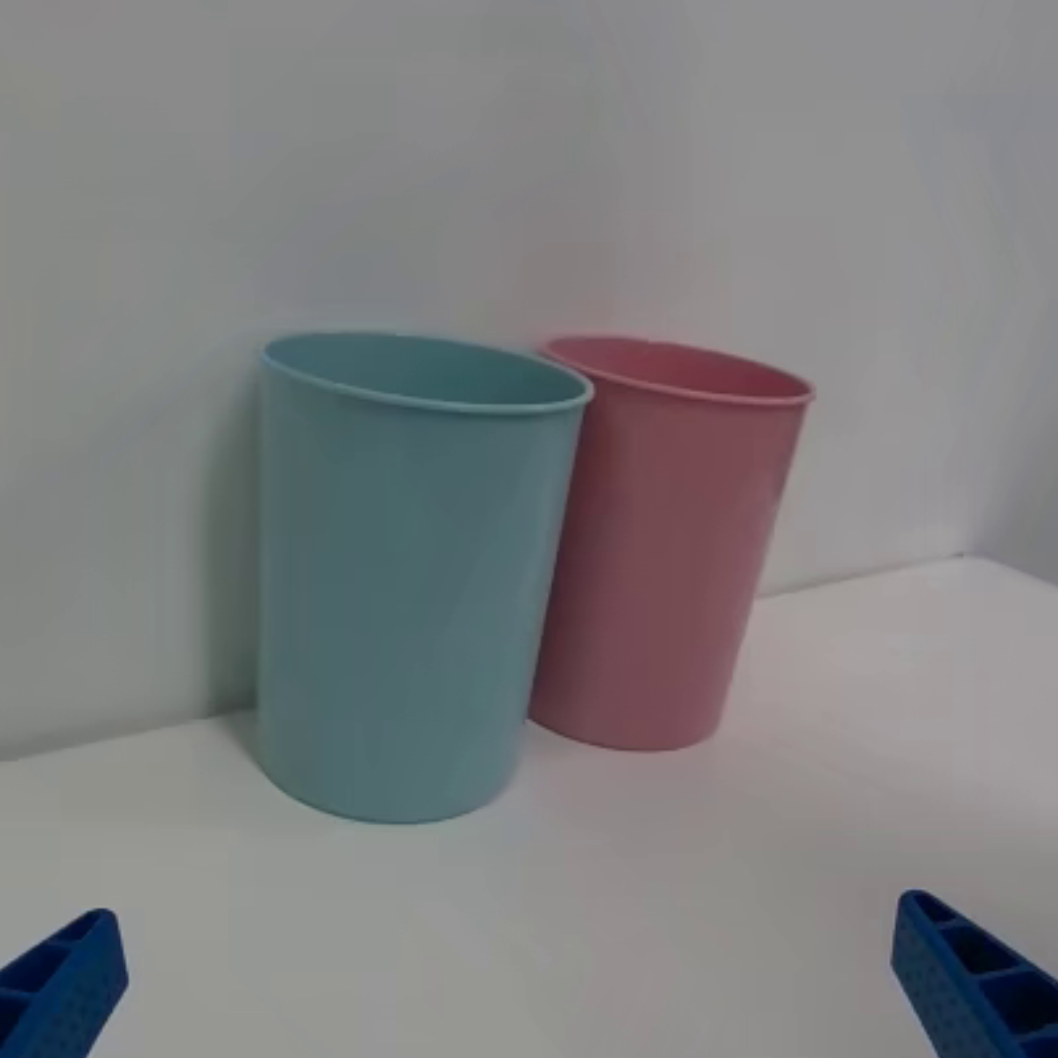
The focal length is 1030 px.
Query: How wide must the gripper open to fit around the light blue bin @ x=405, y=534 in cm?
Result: Approximately 14.5 centimetres.
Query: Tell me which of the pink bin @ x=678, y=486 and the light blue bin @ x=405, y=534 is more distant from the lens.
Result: The pink bin.
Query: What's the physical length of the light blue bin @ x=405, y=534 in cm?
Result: Approximately 26.7 centimetres.
